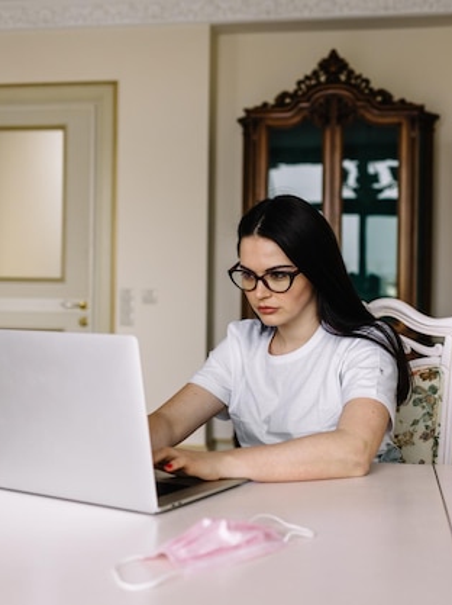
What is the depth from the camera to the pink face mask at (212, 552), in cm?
84.6
